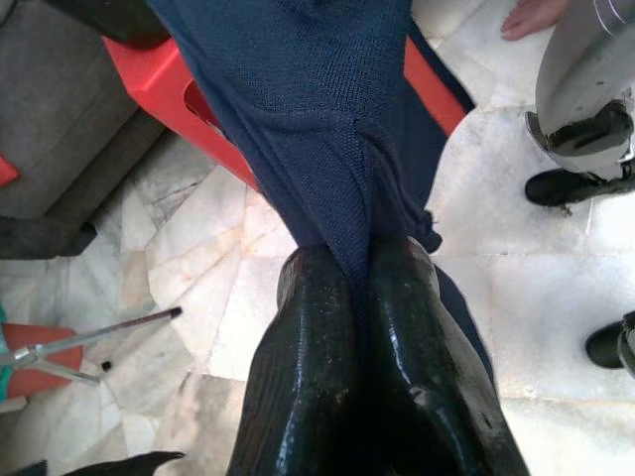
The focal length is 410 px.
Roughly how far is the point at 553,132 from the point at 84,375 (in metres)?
1.290

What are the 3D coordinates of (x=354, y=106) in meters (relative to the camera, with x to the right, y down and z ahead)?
(0.007, -0.027, 0.084)

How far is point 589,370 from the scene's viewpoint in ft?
2.243

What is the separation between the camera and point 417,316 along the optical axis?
61 millimetres

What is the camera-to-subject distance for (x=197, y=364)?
107.9 centimetres

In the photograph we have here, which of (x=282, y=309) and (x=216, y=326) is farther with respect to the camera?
(x=216, y=326)

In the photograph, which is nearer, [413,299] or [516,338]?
[413,299]

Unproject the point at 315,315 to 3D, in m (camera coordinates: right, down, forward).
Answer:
(-0.001, 0.012, 0.062)

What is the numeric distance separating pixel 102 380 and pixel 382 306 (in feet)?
4.649

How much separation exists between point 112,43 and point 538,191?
89.6cm

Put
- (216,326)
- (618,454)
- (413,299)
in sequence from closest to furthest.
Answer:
1. (413,299)
2. (618,454)
3. (216,326)

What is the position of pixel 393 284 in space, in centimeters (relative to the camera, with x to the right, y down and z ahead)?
(1.2, 0.8, 6.7)

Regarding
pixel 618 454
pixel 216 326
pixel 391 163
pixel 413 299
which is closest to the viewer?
pixel 413 299

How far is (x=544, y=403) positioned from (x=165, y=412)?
928 mm

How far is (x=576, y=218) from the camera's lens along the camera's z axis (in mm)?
737

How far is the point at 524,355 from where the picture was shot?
732 millimetres

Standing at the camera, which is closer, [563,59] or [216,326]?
[563,59]

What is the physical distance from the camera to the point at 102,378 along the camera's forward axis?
1234mm

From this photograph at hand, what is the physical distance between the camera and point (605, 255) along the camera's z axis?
0.706m

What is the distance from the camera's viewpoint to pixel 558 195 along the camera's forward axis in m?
0.725

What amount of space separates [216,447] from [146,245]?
62.6 centimetres

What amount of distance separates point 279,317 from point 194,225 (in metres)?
1.166

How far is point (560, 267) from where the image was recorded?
73.3 centimetres
